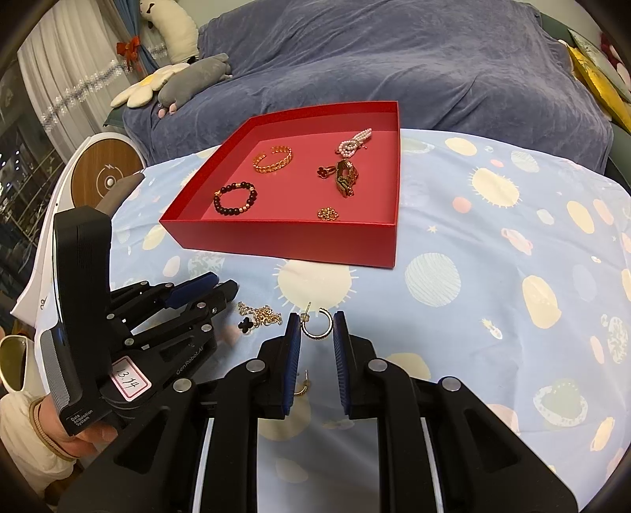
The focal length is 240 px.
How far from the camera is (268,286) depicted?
204 mm

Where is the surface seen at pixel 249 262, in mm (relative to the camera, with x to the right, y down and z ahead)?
(-63, 5, 223)

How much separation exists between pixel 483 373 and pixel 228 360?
190mm

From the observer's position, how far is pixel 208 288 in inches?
7.95

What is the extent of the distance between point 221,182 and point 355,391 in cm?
32.2

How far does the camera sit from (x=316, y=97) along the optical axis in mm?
663

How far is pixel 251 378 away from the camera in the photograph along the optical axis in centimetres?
7.0

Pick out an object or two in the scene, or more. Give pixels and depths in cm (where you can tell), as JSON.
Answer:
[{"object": "gold hoop earring", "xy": [316, 336]}, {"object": "black clover pendant", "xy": [249, 326], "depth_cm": 18.5}]

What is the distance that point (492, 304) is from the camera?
0.484 feet

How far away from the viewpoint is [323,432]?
0.416ft

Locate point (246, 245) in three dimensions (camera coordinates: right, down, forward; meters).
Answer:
(-0.062, -0.010, 0.213)

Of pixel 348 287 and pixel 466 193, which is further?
pixel 466 193

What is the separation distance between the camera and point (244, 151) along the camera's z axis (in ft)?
1.162

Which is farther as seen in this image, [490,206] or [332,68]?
[332,68]

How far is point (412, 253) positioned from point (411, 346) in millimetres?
78

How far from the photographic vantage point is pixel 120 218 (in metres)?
0.375

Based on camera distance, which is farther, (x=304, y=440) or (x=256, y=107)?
(x=256, y=107)

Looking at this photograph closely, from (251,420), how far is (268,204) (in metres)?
0.243
